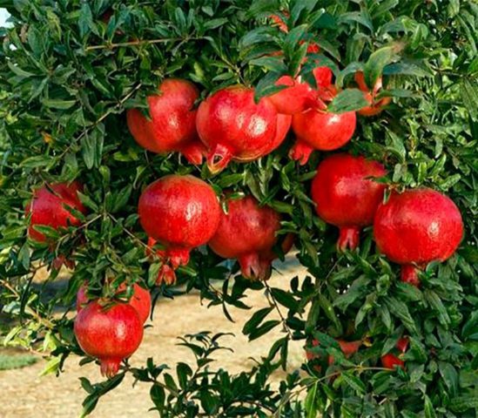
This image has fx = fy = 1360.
Distance of the red pomegranate near (x=178, y=216) from the lens? Tell me briefly.
Answer:
About 1.47 meters.
What's the as-the-crow-flies distance from the green leaf near (x=347, y=101) to the surface at (x=265, y=84)? Tell me briefly.
Answer:
Roughly 0.08 meters.
Less than 3 meters between the lens and the pomegranate calyx near (x=218, y=158)? (yes/no)
Answer:
yes
Measure the surface at (x=84, y=179) to the red pomegranate near (x=178, y=216), straight line. Tell me briefly.
Answer:
Roughly 0.18 meters.
